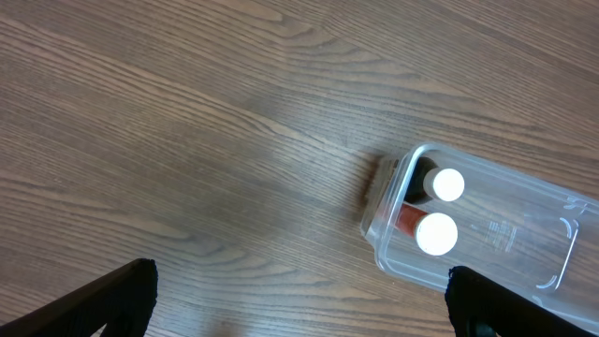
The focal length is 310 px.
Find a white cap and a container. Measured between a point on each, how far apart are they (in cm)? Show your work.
White cap: pixel (435, 233), depth ≈ 24.1 cm
Container: pixel (527, 221), depth ≈ 40.8 cm
Difference across the image ≈ 20.0 cm
Depth difference = 40.8 - 24.1 = 16.7 cm
Distance = sqrt(difference across the image^2 + depth difference^2) = sqrt(20.0^2 + 16.7^2) = 26.1 cm
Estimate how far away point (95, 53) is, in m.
0.341
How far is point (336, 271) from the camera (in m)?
0.382
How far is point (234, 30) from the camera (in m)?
0.356
